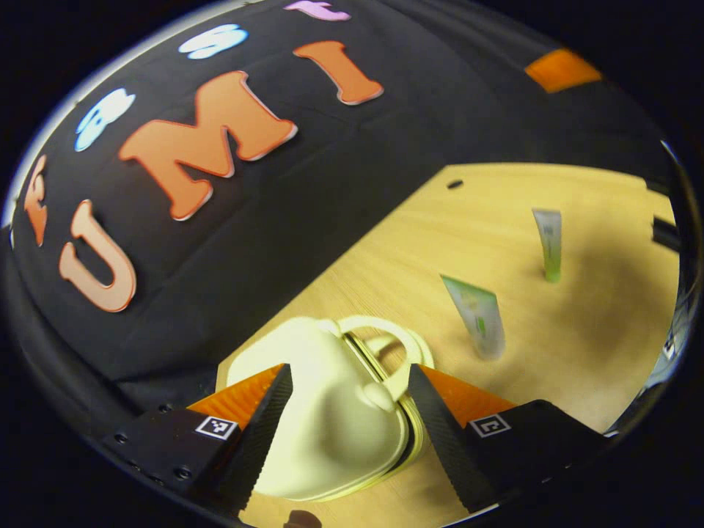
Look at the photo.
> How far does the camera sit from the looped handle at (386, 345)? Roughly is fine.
34 cm.
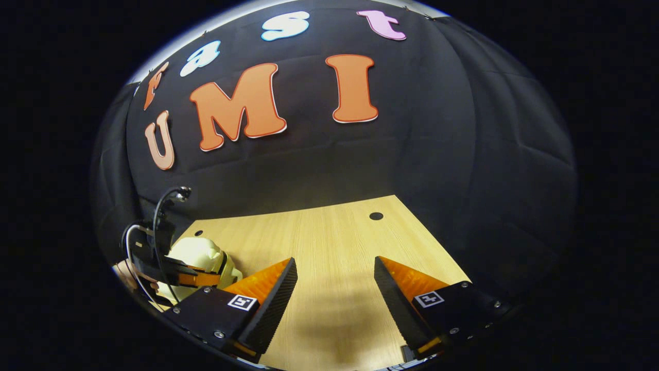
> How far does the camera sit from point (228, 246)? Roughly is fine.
51 cm.
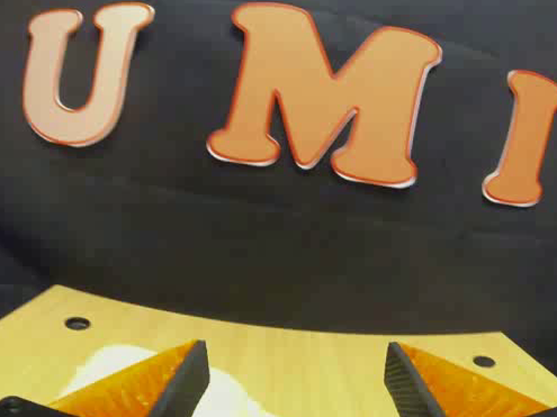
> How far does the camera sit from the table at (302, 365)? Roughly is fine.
61 cm.
